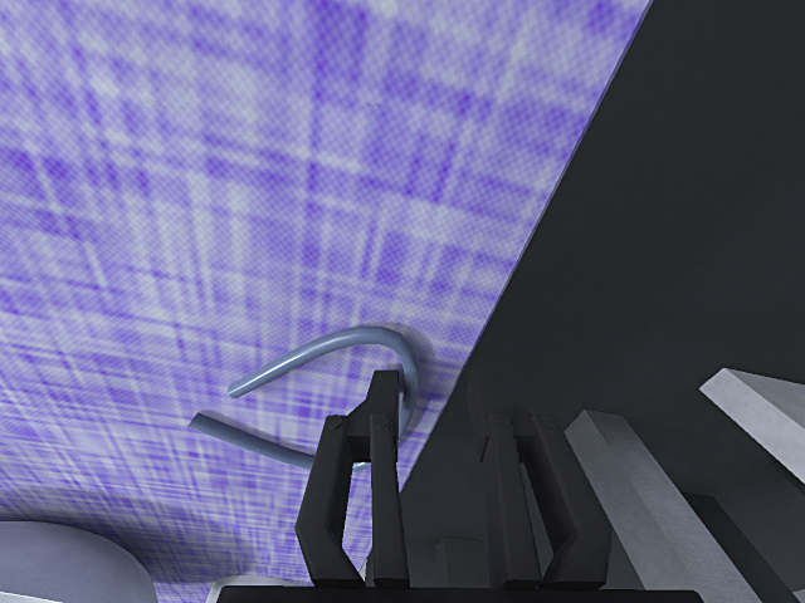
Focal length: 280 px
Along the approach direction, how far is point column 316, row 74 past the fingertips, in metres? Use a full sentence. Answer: In the gripper's forward direction, the gap from the tips to point column 316, row 74 measures 0.007 metres.
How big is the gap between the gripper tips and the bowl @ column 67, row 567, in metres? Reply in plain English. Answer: Straight-line range from the fingertips to the bowl @ column 67, row 567: 0.257 metres.
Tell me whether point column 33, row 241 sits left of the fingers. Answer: yes
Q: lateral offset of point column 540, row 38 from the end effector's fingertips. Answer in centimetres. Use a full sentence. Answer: To line the gripper up with point column 540, row 38, it needs to move 1.8 centimetres right.
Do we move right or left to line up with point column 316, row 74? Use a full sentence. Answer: Relative to the gripper, point column 316, row 74 is on the left.
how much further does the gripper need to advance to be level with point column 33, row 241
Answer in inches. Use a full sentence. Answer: In the gripper's forward direction, the gap from the tips to point column 33, row 241 measures 0.2 inches.
